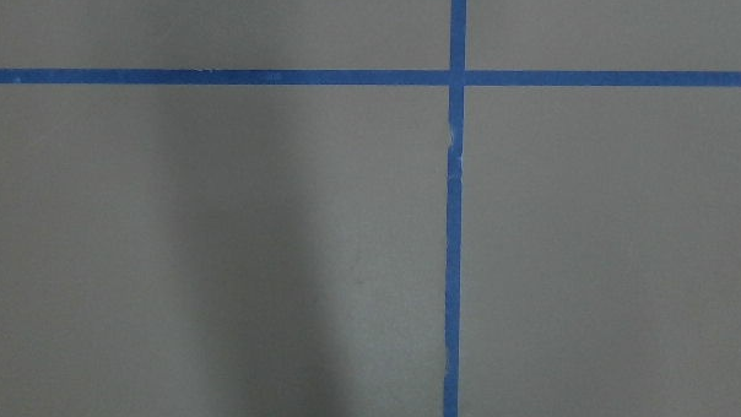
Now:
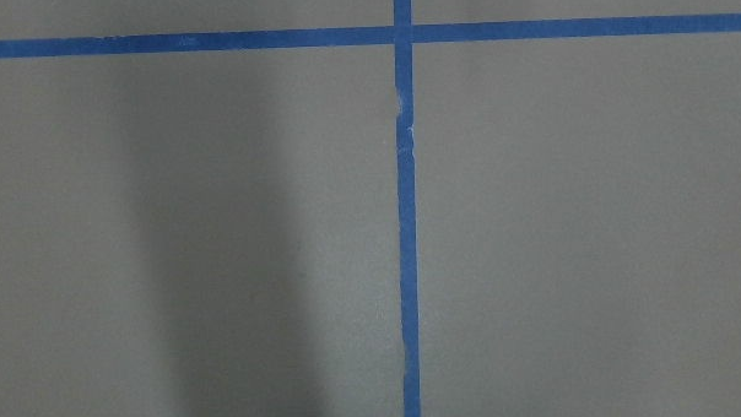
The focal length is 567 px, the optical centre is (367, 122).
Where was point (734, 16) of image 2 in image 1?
[739, 74]
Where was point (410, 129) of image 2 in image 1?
[459, 159]
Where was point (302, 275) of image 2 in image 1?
[359, 282]
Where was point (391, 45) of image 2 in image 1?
[446, 87]
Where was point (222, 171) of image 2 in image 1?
[295, 188]
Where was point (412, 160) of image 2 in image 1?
[460, 185]
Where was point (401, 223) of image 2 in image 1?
[448, 241]
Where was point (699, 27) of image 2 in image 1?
[709, 82]
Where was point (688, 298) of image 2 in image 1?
[696, 317]
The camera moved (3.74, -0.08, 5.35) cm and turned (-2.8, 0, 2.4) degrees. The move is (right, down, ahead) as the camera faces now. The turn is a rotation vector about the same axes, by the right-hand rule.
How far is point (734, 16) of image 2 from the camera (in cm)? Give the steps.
In image 1: (739, 74)
Lens distortion: small
With the camera's turn undone = (739, 74) rotated by (2.8, 0, -2.4) degrees = (738, 30)
Disparity in y = 30 - 16 = 14 px
Pixels from centre = 30 - 122 = -92 px
Depth = (focal length * move down - pixels from centre * move ahead) / disparity = (567 * (-0.08) - (-92) * 5.35) / 14 = (-45.36 - (-492.2)) / 14 = 446.84 / 14 = 31.9 cm
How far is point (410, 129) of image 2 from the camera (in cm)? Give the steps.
In image 1: (459, 159)
Lens distortion: small
With the camera's turn undone = (459, 159) rotated by (2.8, 0, -2.4) degrees = (460, 127)
Disparity in x = 460 - 410 = 50 px
Pixels from centre = 460 - 367 = 93 px
Depth = (focal length * move right - pixels from centre * move ahead) / disparity = (567 * 3.74 - 93 * 5.35) / 50 = (2120.58 - 497.55) / 50 = 1623.03 / 50 = 32.5 cm
